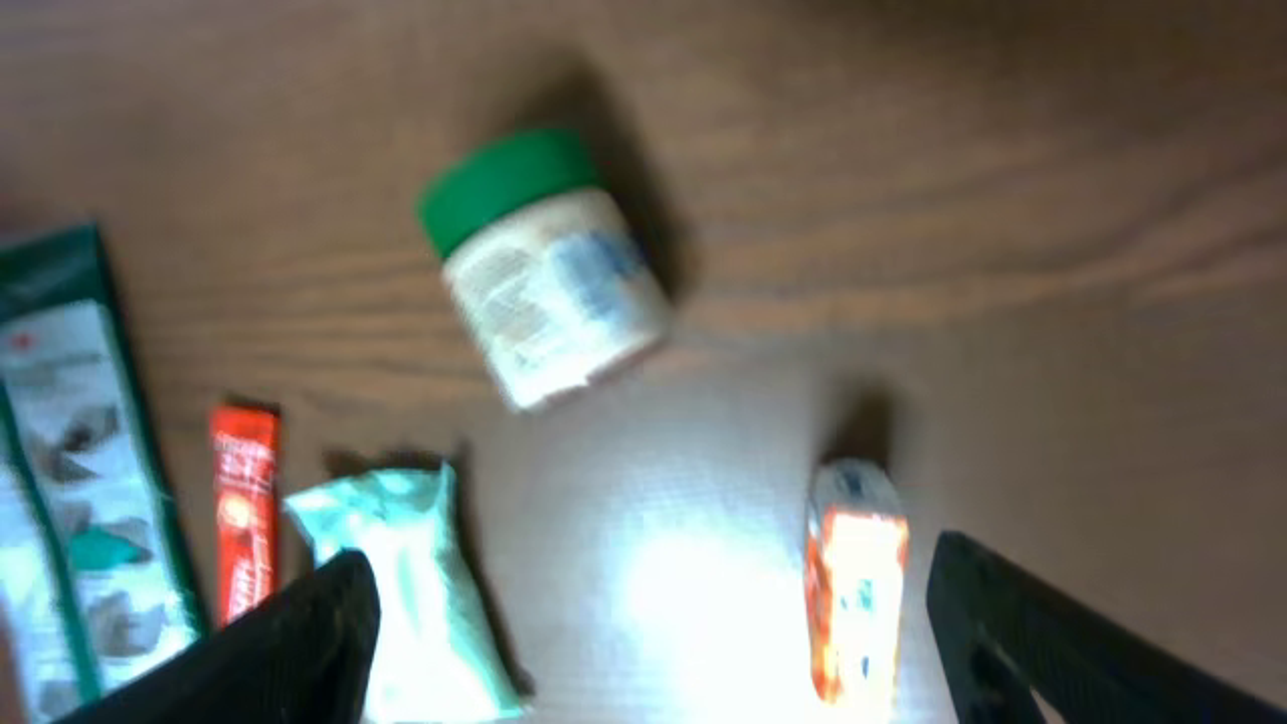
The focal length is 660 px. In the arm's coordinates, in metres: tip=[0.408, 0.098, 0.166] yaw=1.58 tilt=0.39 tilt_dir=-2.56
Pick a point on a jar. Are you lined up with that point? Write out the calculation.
Jar: pixel (552, 284)
Spot straight below the gripper: (734, 401)
Offset right in the picture ≈ -0.054 m
Offset up in the picture ≈ 0.046 m
Picture right, in the arm's axes = (cos(yaw), sin(yaw)) = (cos(1.58), sin(1.58)) = (-0.009, 1.000)
Picture up, in the arm's axes = (-sin(yaw), cos(yaw)) = (-1.000, -0.009)
Move = offset right · picture right + offset up · picture up = -0.054 · (-0.009, 1.000) + 0.046 · (-1.000, -0.009) = (-0.046, -0.054) m
New position = tip + move = (0.408, 0.098) + (-0.046, -0.054) = (0.362, 0.044) m
Length of the move = √((-0.046)² + (-0.054)²) = 0.071 m
Lined up (within 0.02 m)? 0.071 ≥ 0.02, so no
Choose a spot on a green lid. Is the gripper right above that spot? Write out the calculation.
Green lid: pixel (533, 163)
Spot straight below the gripper: (734, 401)
Offset right in the picture ≈ -0.061 m
Offset up in the picture ≈ 0.086 m
Picture right, in the arm's axes = (cos(yaw), sin(yaw)) = (cos(1.58), sin(1.58)) = (-0.009, 1.000)
Picture up, in the arm's axes = (-sin(yaw), cos(yaw)) = (-1.000, -0.009)
Move = offset right · picture right + offset up · picture up = -0.061 · (-0.009, 1.000) + 0.086 · (-1.000, -0.009) = (-0.085, -0.062) m
New position = tip + move = (0.408, 0.098) + (-0.085, -0.062) = (0.323, 0.036) m
Length of the move = √((-0.085)² + (-0.062)²) = 0.105 m
Lined up (within 0.02 m)? 0.105 ≥ 0.02, so no
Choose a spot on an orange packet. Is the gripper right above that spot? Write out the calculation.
Orange packet: pixel (244, 425)
Spot straight below the gripper: (734, 401)
Offset right in the picture ≈ -0.233 m
Offset up in the picture ≈ -0.021 m
Picture right, in the arm's axes = (cos(yaw), sin(yaw)) = (cos(1.58), sin(1.58)) = (-0.009, 1.000)
Picture up, in the arm's axes = (-sin(yaw), cos(yaw)) = (-1.000, -0.009)
Move = offset right · picture right + offset up · picture up = -0.233 · (-0.009, 1.000) + (-0.021) · (-1.000, -0.009) = (0.023, -0.233) m
New position = tip + move = (0.408, 0.098) + (0.023, -0.233) = (0.431, -0.135) m
Length of the move = √(0.023² + (-0.233)²) = 0.234 m
Lined up (within 0.02 m)? 0.234 ≥ 0.02, so no
